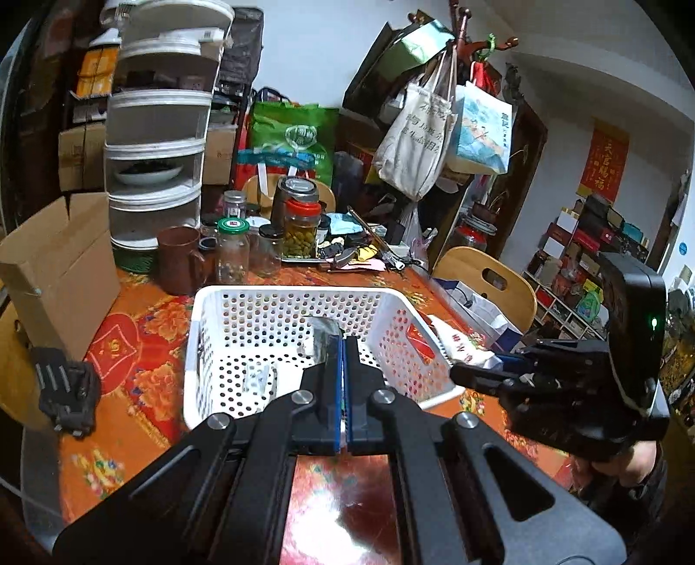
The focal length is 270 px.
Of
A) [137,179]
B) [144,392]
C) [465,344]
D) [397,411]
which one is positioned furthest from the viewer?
[137,179]

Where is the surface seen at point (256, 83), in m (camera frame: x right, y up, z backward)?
(-0.386, 0.887, -0.957)

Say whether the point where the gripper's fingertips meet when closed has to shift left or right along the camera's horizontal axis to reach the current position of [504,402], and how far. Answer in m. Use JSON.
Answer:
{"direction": "right", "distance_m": 0.105}

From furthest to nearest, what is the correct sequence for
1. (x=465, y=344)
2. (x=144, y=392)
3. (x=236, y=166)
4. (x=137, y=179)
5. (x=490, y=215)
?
1. (x=490, y=215)
2. (x=236, y=166)
3. (x=137, y=179)
4. (x=144, y=392)
5. (x=465, y=344)

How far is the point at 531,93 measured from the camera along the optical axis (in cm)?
163.0

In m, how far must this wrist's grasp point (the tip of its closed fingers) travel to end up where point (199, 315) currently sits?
0.217

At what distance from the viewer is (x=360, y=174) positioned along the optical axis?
3.881 feet

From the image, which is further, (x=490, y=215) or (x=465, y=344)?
(x=490, y=215)

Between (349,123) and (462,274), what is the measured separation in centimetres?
95.6

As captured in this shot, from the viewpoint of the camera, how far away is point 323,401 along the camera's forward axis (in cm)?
7.9

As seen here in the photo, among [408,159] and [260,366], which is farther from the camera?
[408,159]

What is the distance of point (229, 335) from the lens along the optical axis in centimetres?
36.2

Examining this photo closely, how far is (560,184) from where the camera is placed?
2.106 meters

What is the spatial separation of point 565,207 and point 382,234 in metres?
2.490

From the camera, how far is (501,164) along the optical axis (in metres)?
0.778

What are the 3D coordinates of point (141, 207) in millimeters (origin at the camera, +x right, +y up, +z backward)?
(-370, 128, -387)

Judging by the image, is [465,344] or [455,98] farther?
[455,98]

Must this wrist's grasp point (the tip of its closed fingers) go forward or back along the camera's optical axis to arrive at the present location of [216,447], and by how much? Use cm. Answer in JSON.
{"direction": "back", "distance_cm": 7.3}

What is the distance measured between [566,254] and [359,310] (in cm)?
277.9

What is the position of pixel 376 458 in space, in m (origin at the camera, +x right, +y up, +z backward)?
(0.048, -0.245, -0.296)

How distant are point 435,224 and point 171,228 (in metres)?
1.058

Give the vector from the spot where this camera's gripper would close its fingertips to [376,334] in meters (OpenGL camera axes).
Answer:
(0.062, -0.065, -0.315)

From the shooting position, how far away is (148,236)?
1.434ft

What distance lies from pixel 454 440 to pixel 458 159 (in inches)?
35.98

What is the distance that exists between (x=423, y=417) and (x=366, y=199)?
3.891 ft

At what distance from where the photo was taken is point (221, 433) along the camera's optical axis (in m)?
0.062

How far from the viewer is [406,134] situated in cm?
78.7
